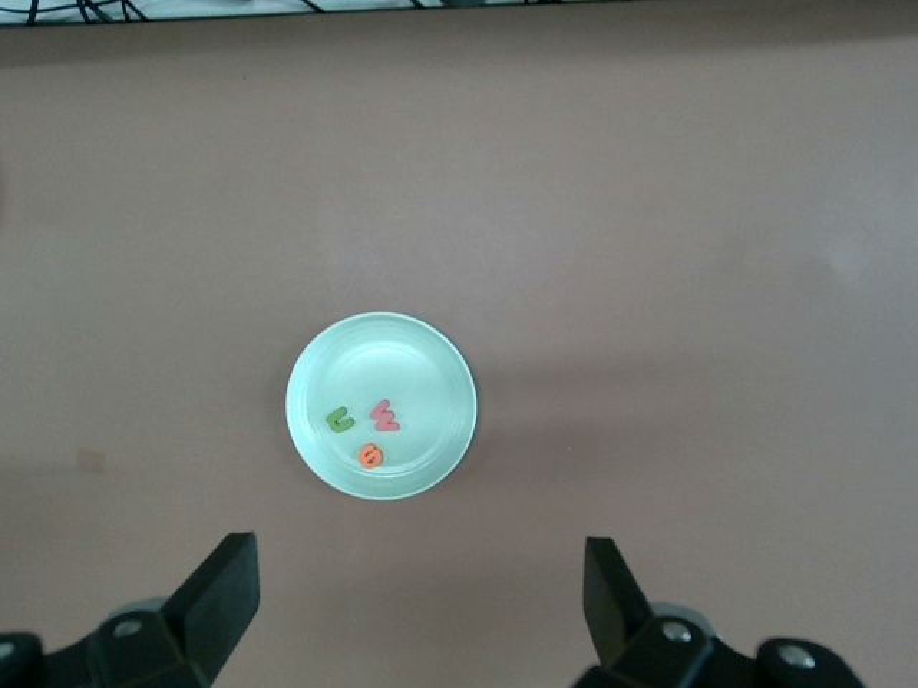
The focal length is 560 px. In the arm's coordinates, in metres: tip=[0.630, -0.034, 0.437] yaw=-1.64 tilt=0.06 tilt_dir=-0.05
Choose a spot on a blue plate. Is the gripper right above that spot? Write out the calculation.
Blue plate: pixel (380, 390)
Going straight down, the gripper lands at: (449, 379)
Error right in the picture ≈ -0.074 m
Error up in the picture ≈ -0.012 m
Picture right, in the arm's axes = (cos(yaw), sin(yaw)) = (cos(-1.64), sin(-1.64)) = (-0.069, -0.998)
Picture up, in the arm's axes = (-sin(yaw), cos(yaw)) = (0.998, -0.069)
Move = error right × picture right + error up × picture up = -0.074 × (-0.069, -0.998) + (-0.012) × (0.998, -0.069) = (-0.007, 0.075) m
Target = tip + move = (0.630, -0.034) + (-0.007, 0.075) = (0.623, 0.041) m
Length of the move = √((-0.007)² + 0.075²) = 0.075 m
Lined up (within 0.02 m)? 0.075 ≥ 0.02, so no
